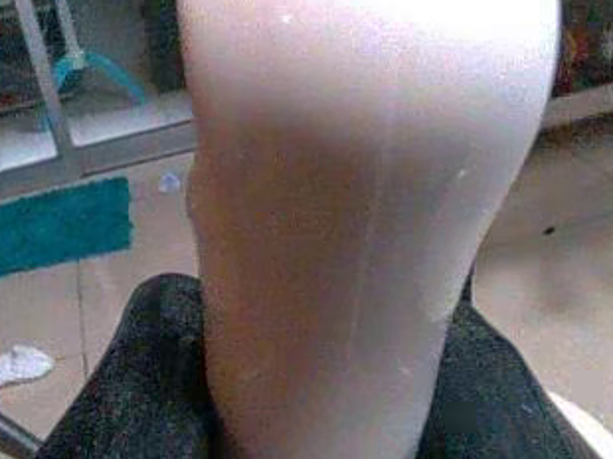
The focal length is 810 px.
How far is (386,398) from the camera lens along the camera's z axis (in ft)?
0.20

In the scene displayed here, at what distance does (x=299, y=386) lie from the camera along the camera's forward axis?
6.0 cm

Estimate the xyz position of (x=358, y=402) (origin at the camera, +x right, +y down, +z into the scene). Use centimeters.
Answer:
(0.4, 1.3, 6.0)

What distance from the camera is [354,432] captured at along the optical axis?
2.43 inches

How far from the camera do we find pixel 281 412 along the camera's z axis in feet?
0.20

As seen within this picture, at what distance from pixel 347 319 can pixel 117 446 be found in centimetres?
2.1

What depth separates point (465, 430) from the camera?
6.4cm

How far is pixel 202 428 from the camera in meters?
0.07

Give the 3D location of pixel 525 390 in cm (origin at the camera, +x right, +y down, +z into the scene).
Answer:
(1.7, 1.3, 6.7)

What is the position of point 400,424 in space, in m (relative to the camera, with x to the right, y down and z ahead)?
(0.007, 0.015, 0.063)

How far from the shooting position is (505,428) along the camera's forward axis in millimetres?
63

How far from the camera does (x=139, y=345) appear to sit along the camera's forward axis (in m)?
0.07

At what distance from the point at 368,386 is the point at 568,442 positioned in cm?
1.6

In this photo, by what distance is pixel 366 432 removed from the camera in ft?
0.20
